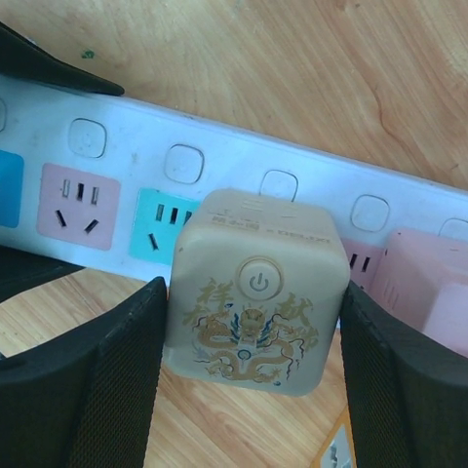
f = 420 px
- Is the pink adapter at 451,287 on the left or right of the gripper as seen in the photo?
= right
- Distance between end-effector fingertips and the beige cube plug at 258,282? (in mm) Digits only.
= 19
